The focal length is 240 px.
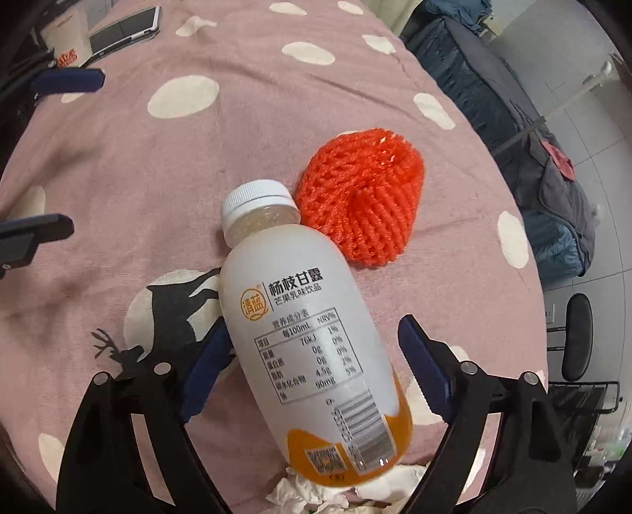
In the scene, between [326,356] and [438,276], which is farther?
[438,276]

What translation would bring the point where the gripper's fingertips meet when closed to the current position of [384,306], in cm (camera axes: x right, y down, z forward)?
(4.5, -0.2, 2.9)

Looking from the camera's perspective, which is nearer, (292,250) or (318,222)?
(292,250)

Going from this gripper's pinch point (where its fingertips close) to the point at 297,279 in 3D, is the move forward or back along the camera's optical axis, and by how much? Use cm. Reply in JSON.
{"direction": "back", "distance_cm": 3.4}

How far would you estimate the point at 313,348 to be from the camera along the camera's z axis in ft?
0.273

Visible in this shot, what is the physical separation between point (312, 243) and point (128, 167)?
162mm

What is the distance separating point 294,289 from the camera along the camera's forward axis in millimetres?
93

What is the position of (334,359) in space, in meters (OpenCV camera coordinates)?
(0.006, 0.038, 0.082)

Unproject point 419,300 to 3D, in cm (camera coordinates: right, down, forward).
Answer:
(7.5, 3.3, 16.6)

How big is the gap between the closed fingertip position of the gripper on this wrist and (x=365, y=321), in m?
0.036

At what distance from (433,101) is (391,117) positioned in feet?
0.427

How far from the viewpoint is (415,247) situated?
17.8 centimetres

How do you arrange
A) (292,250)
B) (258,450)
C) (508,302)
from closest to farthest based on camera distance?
(292,250), (258,450), (508,302)

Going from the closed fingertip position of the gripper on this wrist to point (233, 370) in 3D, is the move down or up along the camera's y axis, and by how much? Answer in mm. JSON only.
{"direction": "down", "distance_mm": 31}

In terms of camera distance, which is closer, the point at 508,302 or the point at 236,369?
the point at 236,369

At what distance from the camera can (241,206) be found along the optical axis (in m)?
0.115

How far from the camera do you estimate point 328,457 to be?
0.068 m

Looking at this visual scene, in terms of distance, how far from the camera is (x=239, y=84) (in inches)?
7.34

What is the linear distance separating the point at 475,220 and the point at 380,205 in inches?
5.17

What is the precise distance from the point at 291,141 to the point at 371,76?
0.614 ft

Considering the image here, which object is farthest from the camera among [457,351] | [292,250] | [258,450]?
[457,351]

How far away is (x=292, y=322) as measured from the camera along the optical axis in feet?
0.284

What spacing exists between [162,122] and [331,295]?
20.2cm

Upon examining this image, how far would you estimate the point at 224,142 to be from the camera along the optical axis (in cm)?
16.6

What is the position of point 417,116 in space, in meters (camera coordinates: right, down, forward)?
(0.124, -0.172, 0.245)

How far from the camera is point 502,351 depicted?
0.175m

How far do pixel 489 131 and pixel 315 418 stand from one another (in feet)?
2.550
